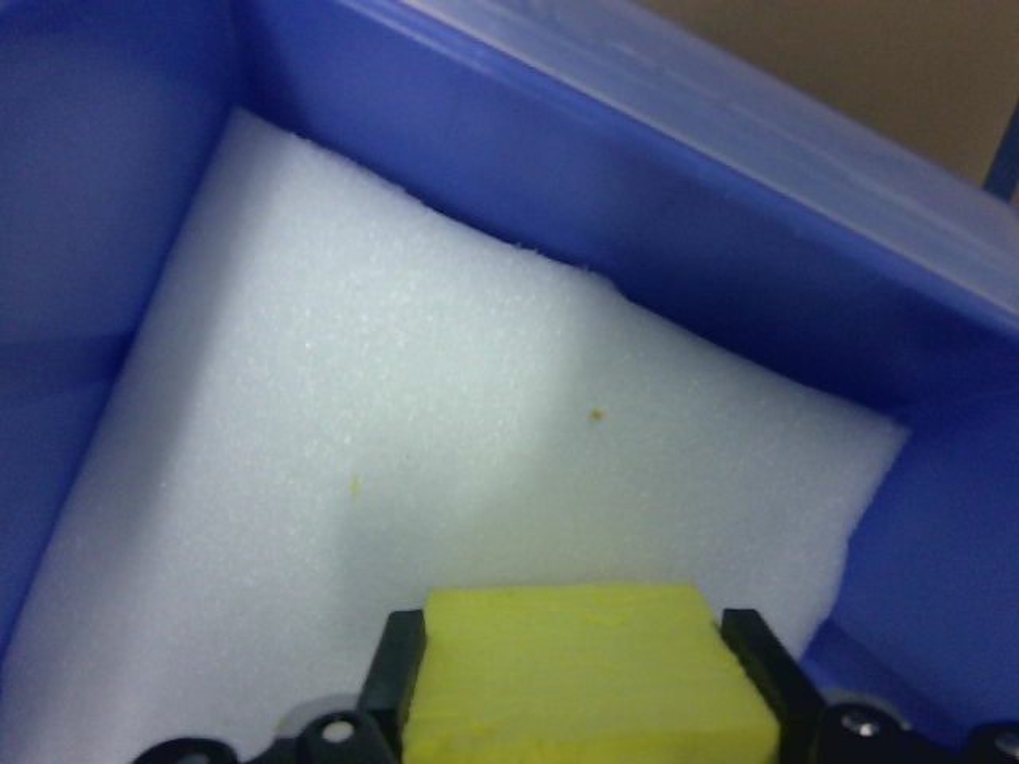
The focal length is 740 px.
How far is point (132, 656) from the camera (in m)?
0.16
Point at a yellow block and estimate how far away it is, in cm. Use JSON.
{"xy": [613, 672], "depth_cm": 12.8}
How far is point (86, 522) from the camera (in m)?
0.15
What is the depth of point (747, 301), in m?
0.16
